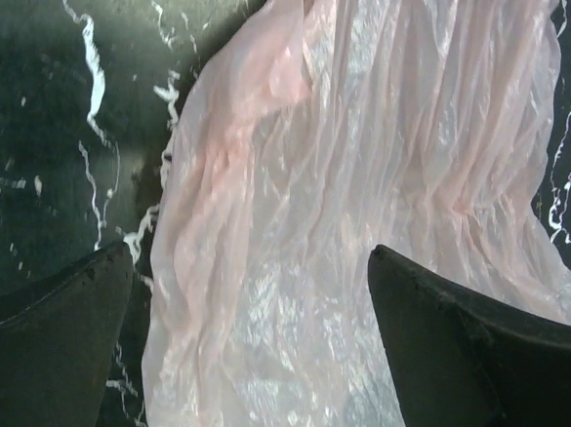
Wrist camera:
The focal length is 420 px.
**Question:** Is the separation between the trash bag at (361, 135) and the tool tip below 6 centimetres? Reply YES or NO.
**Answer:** NO

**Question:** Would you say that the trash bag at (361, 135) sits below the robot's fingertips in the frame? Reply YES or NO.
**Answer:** NO

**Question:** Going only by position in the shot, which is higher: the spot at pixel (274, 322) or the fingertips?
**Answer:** the fingertips

